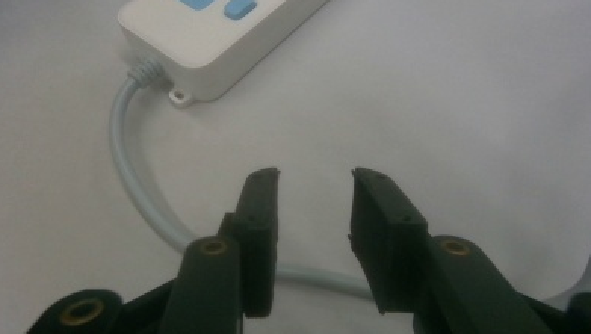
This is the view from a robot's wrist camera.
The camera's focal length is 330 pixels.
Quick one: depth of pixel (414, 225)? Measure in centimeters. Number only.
7.2
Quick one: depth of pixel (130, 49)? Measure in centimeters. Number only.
21.0
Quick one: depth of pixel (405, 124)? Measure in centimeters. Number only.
18.8
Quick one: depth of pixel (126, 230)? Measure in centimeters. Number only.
15.7
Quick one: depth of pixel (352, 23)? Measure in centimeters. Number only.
22.3
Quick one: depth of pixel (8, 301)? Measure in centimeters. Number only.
14.1
